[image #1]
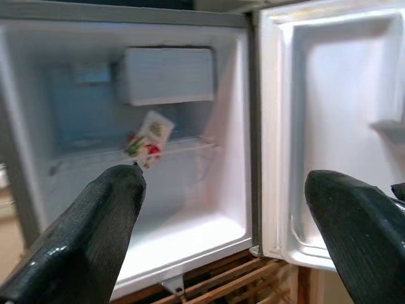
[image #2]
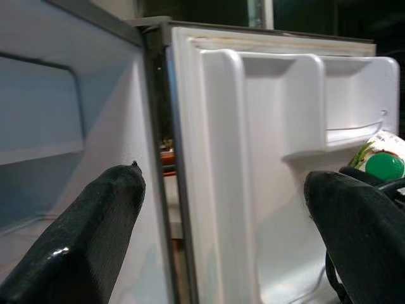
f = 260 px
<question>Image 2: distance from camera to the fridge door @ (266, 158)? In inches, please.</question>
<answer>around 15.4 inches</answer>
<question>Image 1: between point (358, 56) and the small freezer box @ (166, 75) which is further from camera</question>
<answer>the small freezer box @ (166, 75)</answer>
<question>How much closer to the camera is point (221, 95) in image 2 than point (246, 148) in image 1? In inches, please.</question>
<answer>8.0 inches</answer>
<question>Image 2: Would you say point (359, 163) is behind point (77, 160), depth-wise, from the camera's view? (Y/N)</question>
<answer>N</answer>
